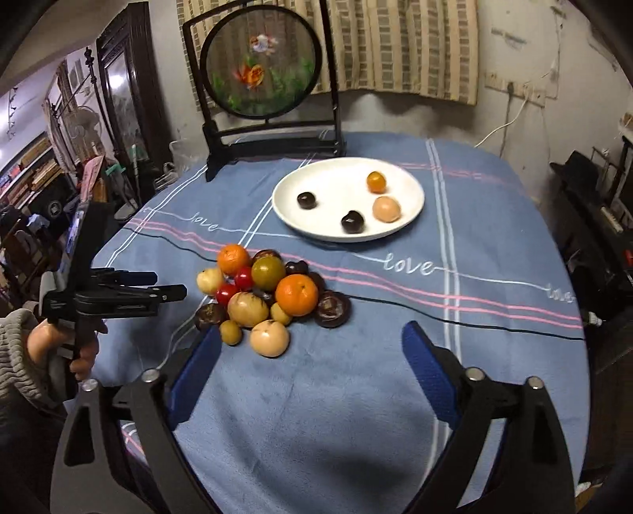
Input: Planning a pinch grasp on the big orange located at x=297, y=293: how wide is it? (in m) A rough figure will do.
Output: About 0.04 meters.
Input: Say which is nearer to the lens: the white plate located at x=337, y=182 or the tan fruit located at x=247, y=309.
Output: Should be the tan fruit.
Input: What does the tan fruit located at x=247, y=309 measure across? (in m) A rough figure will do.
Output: About 0.04 meters.
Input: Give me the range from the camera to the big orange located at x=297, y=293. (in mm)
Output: About 244 millimeters.
